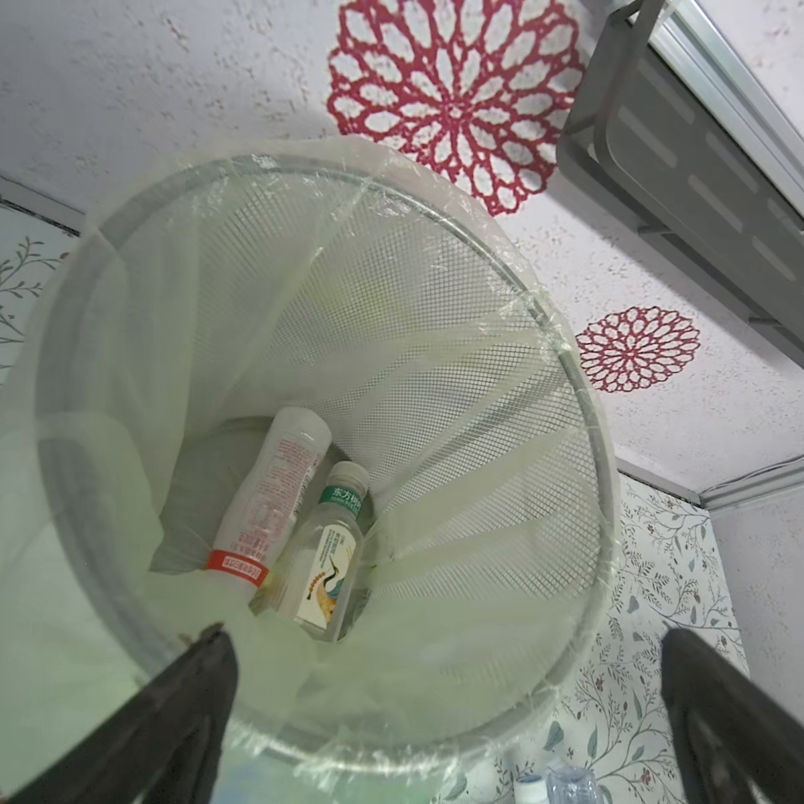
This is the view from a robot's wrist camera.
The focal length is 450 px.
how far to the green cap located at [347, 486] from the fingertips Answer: approx. 35.7 centimeters
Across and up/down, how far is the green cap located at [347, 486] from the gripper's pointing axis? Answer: 11.0 centimeters left, then 17.8 centimeters down
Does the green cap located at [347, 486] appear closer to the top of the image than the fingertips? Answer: yes
